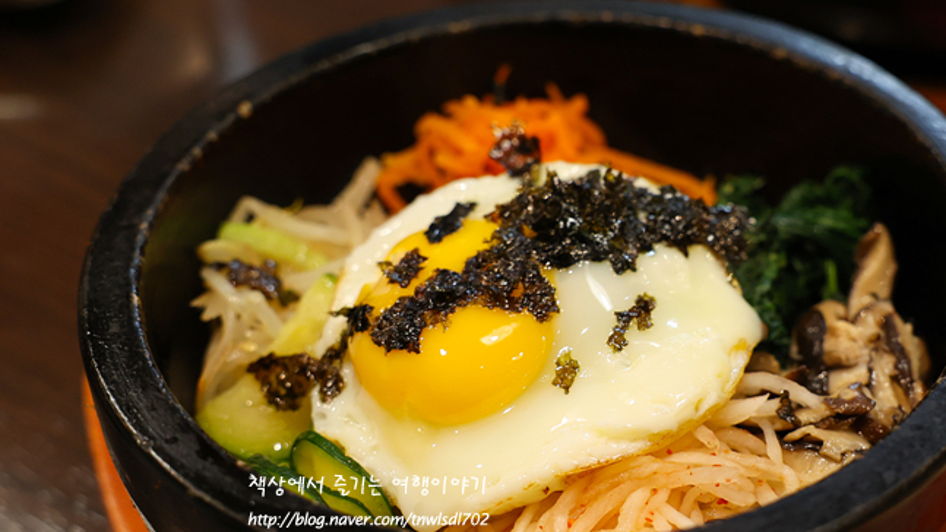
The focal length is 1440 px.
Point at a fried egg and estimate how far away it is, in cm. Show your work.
Location: (515, 366)
Edge pixels: (318, 401), (761, 326)
Apparent span = √((761 - 318)² + (401 - 326)²) = 449 px
Physical span ≈ 8.1 cm
Depth = focal length × physical span / apparent span = 1440 × 8.1 / 449 = 26.0 cm
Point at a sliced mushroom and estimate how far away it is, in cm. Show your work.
Location: (872, 269)
Edge pixels: (856, 316), (885, 225)
Apparent span = √((885 - 856)² + (316 - 225)²) = 96 px
Physical span ≈ 1.9 cm
Depth = focal length × physical span / apparent span = 1440 × 1.9 / 96 = 28.5 cm
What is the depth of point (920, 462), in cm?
22.4
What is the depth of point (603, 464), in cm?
25.4
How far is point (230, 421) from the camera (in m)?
0.27
